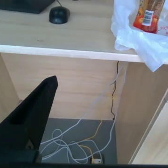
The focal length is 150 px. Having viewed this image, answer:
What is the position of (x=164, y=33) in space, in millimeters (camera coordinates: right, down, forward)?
(226, -142, 404)

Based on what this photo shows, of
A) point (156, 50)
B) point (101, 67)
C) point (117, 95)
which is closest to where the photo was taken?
point (156, 50)

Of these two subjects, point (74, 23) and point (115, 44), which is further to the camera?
point (74, 23)

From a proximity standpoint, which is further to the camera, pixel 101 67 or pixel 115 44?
pixel 101 67

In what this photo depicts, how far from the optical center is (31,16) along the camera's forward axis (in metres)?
0.49

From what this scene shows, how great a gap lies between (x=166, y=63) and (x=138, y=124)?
40.0 cm

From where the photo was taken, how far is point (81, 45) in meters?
0.36

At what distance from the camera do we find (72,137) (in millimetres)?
1208

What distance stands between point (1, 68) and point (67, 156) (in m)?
0.72

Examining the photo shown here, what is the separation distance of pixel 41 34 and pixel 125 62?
0.59 m

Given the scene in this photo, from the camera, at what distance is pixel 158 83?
482mm

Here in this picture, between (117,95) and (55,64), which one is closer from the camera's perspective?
(55,64)

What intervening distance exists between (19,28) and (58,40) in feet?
0.39

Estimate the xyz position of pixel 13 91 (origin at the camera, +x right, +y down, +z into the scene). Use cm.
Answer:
(-46.3, 5.3, 110.5)

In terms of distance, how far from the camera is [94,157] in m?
1.10

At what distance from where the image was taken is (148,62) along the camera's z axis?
304 millimetres

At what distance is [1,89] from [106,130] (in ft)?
2.57

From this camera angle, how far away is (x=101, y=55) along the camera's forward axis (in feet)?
1.12

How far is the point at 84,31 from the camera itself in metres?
0.42

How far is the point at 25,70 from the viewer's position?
3.319 ft

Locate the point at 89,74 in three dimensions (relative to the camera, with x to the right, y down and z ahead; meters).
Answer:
(0.041, -0.058, 0.995)

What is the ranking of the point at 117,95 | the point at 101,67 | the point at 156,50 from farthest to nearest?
the point at 117,95 > the point at 101,67 > the point at 156,50

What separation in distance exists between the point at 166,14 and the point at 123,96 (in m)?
0.58
